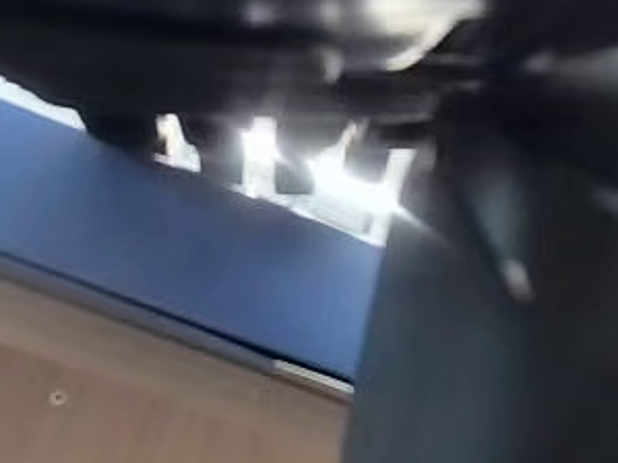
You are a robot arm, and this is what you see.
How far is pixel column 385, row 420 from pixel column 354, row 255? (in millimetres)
Somewhere around 76 millimetres.
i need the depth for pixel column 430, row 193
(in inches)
The depth is 3.1 inches.
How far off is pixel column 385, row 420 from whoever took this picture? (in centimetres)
About 7.9 centimetres from the camera.
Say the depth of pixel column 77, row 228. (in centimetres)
Somewhere near 14.1 centimetres.
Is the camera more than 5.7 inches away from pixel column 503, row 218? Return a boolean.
false
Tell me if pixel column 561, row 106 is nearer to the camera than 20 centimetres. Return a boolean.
true
